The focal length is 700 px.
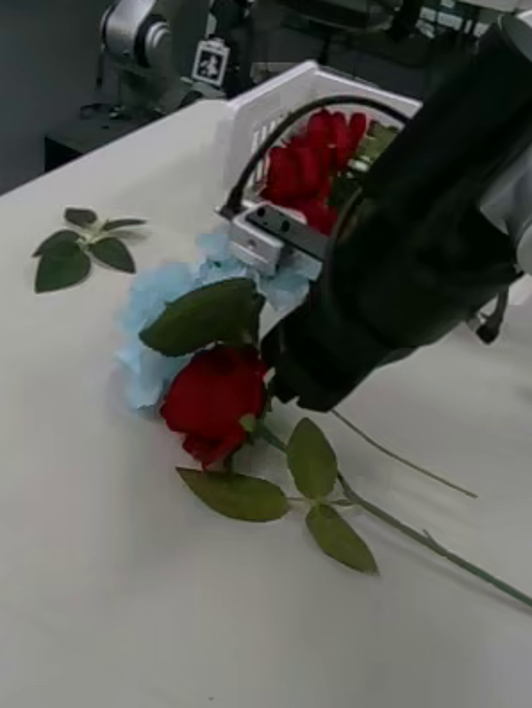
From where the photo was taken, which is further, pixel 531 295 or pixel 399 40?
pixel 399 40

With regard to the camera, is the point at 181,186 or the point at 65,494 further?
the point at 181,186

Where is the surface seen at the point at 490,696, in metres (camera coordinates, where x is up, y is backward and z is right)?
(-0.195, -0.385, 0.127)

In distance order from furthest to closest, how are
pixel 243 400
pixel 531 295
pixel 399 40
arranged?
pixel 399 40
pixel 531 295
pixel 243 400

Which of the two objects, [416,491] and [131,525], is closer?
[131,525]

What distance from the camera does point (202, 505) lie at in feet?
1.498

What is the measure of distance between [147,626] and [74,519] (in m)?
0.088

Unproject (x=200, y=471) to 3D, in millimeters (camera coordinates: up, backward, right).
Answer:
(-82, -476, -45)

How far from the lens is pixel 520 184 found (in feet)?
1.075

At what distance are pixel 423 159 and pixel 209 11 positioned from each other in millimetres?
1901

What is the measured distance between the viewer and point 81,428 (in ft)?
1.612

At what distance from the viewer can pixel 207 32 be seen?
204.9 centimetres

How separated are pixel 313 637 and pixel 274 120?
617 millimetres

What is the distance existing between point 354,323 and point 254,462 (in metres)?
0.140

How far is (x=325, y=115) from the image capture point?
884mm

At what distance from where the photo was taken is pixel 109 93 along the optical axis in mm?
3425

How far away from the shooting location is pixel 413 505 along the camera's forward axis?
497 millimetres

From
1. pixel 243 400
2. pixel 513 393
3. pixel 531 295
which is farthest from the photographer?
pixel 531 295

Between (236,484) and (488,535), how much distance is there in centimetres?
18.0

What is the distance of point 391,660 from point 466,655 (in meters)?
0.048

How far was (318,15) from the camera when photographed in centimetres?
325.6

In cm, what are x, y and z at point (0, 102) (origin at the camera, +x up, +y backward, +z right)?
(108.0, -307.0, -114.3)

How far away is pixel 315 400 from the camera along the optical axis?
45.3 centimetres
